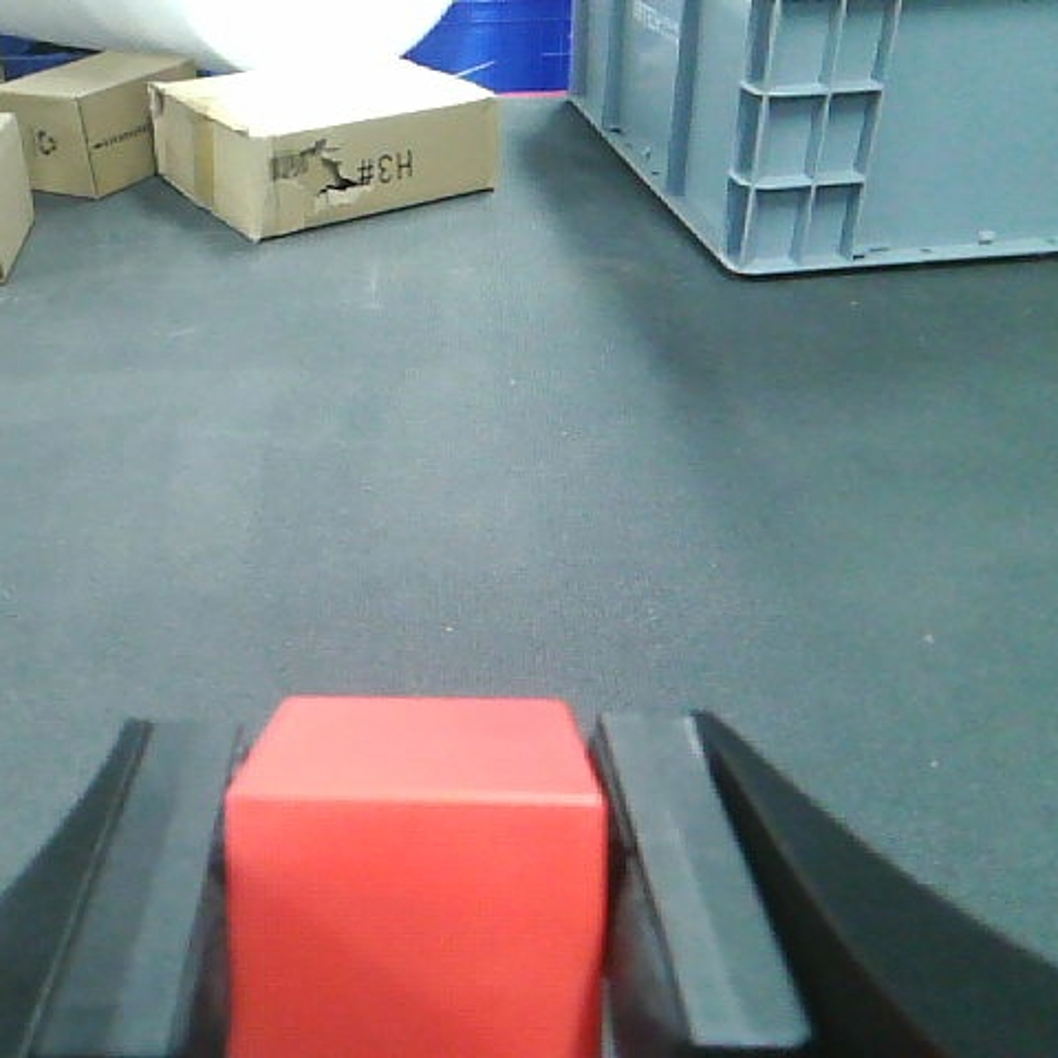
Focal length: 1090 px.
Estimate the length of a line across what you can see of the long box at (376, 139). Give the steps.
Actual span ~ 32.3 cm
Opposite edges: (160, 167), (497, 124)
Span in pixels = sqrt((497 - 160)**2 + (167 - 124)**2) = 340 px
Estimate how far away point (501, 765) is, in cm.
9.8
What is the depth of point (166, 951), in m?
0.074
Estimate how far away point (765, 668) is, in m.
0.456
